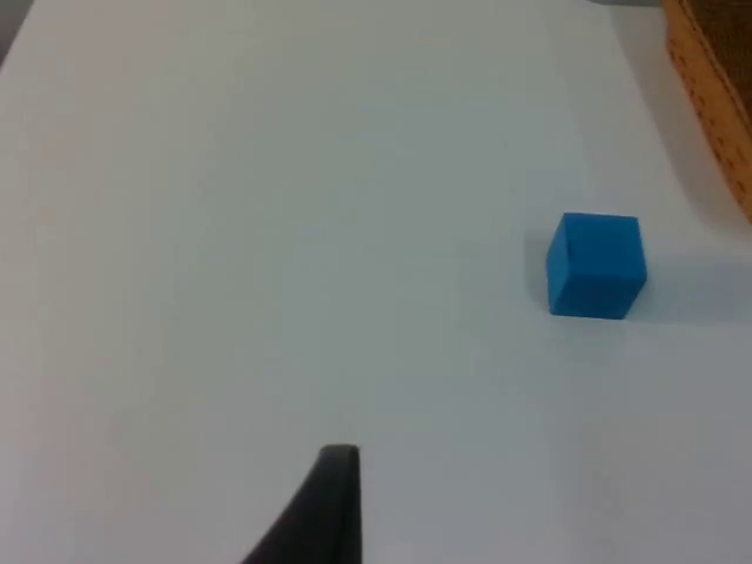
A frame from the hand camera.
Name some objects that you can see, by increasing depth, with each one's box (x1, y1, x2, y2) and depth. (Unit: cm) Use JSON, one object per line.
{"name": "blue cube", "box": [546, 213, 647, 320], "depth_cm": 45.1}
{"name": "brown wicker basket", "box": [664, 0, 752, 221], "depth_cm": 63.5}

